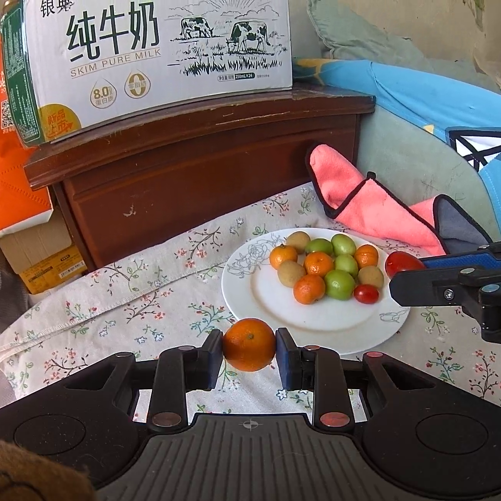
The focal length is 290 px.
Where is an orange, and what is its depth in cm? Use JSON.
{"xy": [250, 341], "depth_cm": 14.2}
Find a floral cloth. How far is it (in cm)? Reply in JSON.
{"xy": [158, 300], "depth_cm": 30.6}
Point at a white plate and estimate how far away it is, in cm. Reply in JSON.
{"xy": [346, 327], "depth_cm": 25.6}
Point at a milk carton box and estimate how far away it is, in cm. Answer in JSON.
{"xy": [83, 63], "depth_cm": 21.4}
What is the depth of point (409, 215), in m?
0.357
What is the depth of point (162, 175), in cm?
29.9
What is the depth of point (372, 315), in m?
0.263
